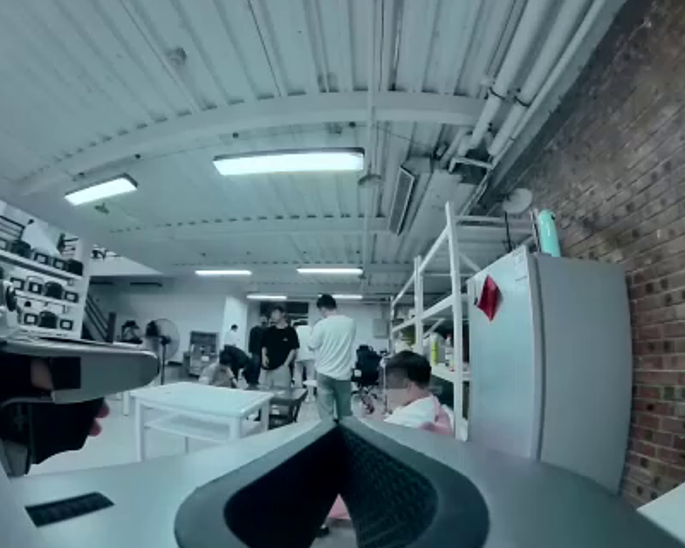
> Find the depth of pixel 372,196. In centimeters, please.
278.2 cm
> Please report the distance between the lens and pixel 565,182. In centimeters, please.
115.1 cm
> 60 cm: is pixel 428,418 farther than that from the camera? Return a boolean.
True
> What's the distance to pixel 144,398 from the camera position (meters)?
1.206 m
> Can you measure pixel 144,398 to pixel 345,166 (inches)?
80.0 in
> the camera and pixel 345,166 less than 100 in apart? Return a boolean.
True
